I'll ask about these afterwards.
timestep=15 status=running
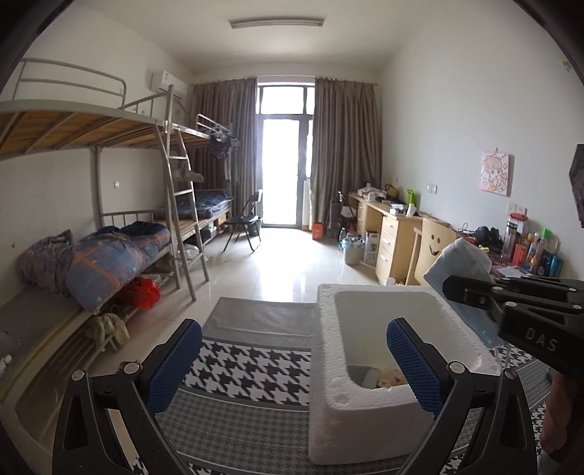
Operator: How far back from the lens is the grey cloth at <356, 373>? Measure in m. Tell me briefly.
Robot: Roughly 0.27 m.
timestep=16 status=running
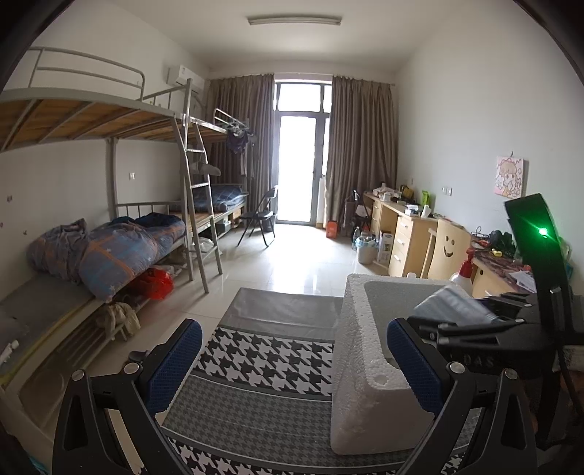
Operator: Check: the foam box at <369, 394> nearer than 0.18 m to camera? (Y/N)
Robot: Y
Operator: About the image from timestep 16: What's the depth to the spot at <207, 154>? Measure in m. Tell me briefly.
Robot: Looks like 3.48 m.
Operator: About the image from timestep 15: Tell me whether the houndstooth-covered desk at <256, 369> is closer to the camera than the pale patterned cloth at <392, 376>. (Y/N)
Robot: N
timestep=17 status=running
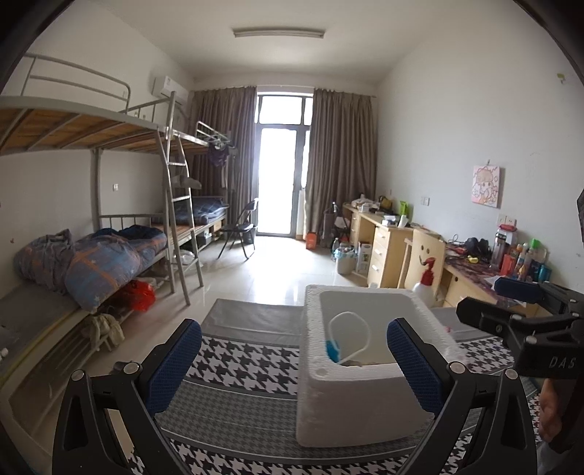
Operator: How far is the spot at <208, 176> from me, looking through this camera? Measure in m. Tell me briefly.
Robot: Its depth is about 3.53 m.
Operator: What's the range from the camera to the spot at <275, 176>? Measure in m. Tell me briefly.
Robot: Depth: 3.75 m.
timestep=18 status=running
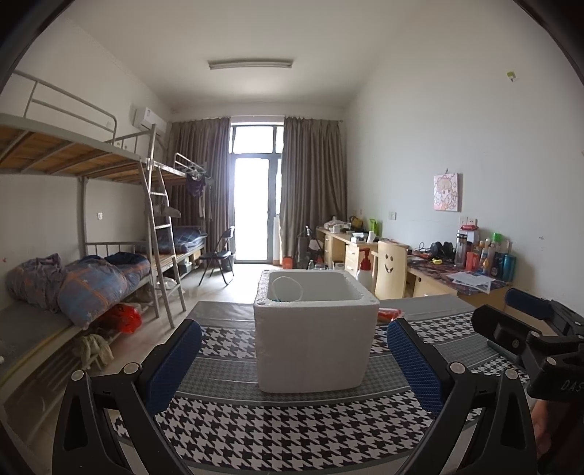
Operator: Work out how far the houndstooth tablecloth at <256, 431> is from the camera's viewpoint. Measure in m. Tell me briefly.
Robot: Roughly 0.23 m.
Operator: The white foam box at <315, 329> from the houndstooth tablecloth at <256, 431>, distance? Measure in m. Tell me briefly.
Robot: Straight line: 0.17 m.
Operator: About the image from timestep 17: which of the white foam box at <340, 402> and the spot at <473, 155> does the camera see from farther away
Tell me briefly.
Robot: The spot at <473, 155> lies farther out.
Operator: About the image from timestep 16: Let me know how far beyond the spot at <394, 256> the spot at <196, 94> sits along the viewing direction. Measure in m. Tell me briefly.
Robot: The spot at <196, 94> sits 0.70 m further back.
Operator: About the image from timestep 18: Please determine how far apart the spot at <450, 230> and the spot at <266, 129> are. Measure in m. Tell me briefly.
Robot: About 3.62 m apart.
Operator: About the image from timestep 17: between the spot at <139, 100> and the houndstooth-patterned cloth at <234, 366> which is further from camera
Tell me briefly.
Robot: The spot at <139, 100>, it's more distant.
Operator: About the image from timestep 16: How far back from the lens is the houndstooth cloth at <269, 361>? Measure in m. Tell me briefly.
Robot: Roughly 0.33 m.
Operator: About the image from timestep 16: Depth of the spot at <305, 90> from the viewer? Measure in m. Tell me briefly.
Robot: 3.17 m, roughly.
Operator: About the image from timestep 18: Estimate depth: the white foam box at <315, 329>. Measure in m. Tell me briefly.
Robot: It's about 0.29 m away.
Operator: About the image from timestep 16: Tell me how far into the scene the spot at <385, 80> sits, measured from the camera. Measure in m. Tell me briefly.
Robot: 2.79 m from the camera.
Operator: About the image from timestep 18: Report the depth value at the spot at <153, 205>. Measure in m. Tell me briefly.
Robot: The spot at <153, 205> sits about 1.76 m away.
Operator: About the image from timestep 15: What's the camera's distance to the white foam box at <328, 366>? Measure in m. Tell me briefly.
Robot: Its depth is about 0.16 m.
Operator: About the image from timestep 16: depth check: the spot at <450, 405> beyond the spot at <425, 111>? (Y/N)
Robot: N
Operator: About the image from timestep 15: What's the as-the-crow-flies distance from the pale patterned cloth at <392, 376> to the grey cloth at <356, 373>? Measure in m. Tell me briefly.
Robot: 0.05 m
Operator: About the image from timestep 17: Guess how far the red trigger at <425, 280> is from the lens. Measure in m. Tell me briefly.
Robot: It's roughly 0.38 m from the lens.
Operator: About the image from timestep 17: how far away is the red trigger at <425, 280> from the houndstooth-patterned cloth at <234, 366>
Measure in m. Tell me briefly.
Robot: It's about 0.39 m.
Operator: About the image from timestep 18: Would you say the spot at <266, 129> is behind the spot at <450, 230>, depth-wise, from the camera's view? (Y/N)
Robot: Y
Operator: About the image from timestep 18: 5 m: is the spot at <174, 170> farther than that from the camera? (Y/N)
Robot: N
